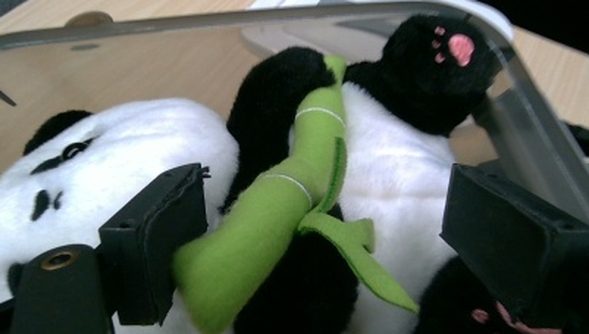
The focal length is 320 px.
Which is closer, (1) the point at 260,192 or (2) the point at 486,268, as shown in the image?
(2) the point at 486,268

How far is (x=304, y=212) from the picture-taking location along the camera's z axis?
0.10 m

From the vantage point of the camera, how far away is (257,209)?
0.10 meters

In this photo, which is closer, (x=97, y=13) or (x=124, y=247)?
(x=124, y=247)

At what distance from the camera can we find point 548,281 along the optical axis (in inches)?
2.46

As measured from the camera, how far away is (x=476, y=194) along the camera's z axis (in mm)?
81

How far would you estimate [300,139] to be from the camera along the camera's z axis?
125 mm

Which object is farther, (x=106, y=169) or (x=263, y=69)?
(x=263, y=69)

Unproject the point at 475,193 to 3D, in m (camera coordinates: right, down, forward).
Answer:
(0.046, 0.007, 0.081)

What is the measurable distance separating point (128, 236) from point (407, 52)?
129 mm

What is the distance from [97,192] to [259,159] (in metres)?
0.06

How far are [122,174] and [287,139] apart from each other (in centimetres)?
6.6

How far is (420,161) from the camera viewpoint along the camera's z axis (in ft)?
0.43

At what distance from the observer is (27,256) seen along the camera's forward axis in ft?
0.29

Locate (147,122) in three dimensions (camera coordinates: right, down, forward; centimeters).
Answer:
(-5.8, -1.8, 12.6)

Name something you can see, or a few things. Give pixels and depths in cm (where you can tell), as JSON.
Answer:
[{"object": "plush panda", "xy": [395, 174], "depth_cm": 12.9}, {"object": "green felt bamboo stalk", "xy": [279, 203]}]

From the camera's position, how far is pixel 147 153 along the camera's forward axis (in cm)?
11.0

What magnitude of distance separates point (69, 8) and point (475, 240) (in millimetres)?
418
